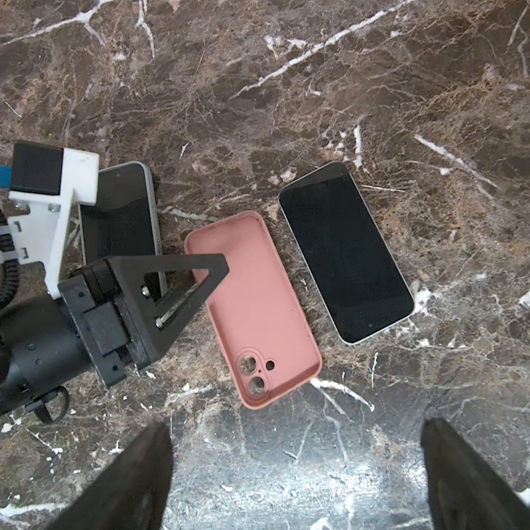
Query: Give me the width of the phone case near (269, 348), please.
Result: around 3.1 inches
